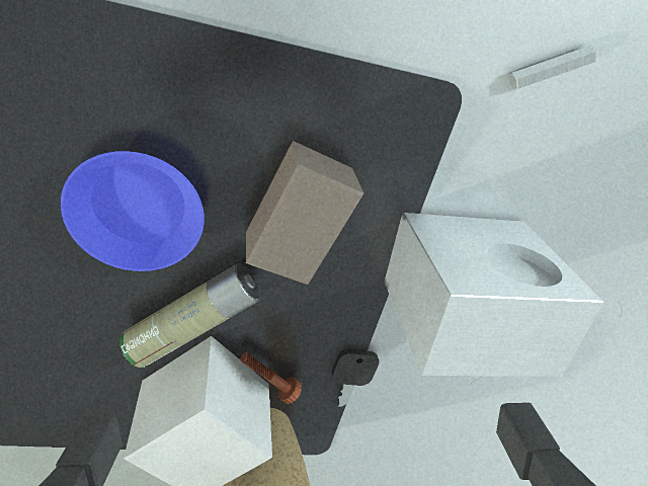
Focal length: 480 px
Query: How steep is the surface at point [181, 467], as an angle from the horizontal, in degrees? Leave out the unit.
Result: 0
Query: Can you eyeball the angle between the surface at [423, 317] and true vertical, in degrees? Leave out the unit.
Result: 0
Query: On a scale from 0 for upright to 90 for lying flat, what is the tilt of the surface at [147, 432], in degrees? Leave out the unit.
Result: 0
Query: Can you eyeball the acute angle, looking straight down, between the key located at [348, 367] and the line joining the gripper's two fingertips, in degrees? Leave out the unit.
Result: 75
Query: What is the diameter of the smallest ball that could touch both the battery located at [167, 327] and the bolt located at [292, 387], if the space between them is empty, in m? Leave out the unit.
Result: 0.03
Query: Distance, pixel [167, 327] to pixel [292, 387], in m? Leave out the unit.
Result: 0.09
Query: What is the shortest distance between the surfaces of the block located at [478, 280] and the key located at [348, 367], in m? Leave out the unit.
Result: 0.05
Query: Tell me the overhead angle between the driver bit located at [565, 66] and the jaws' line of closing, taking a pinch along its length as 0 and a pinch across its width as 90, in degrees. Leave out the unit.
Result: 18
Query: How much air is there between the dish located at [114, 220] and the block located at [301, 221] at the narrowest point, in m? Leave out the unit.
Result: 0.02
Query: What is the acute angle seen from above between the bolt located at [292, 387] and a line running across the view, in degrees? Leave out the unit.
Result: 52
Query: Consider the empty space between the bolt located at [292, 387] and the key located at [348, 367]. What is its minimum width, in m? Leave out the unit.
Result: 0.02
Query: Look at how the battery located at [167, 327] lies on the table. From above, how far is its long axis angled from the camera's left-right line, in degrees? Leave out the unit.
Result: 31
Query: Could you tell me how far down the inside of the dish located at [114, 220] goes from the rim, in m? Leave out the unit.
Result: 0.01
